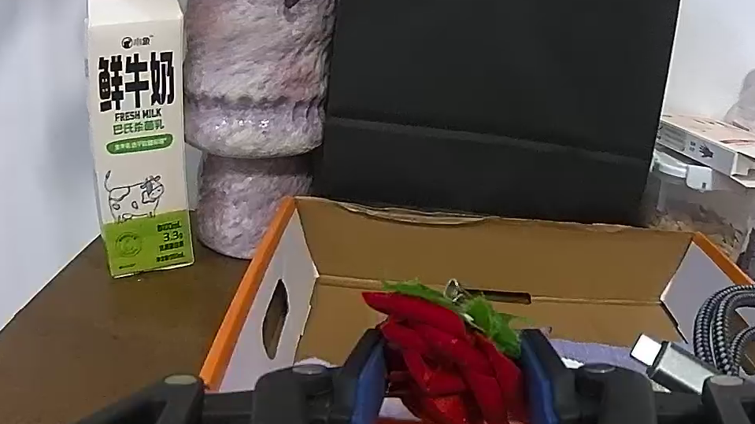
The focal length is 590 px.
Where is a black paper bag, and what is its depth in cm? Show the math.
Location: (507, 43)
Edges: (335, 26), (668, 70)
Span in the image = sqrt((668 - 335)^2 + (70 - 26)^2) = 336 px
Actual span: about 24.9 cm
Distance = focal length * actual span / span in the image = 590 * 24.9 / 336 = 43.7 cm
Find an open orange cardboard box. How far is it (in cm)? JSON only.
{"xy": [238, 311], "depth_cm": 27.2}
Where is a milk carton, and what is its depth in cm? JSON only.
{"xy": [140, 130], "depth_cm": 38.1}
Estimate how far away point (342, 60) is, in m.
0.420
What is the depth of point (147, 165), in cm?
39.3
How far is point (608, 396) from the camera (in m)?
0.094
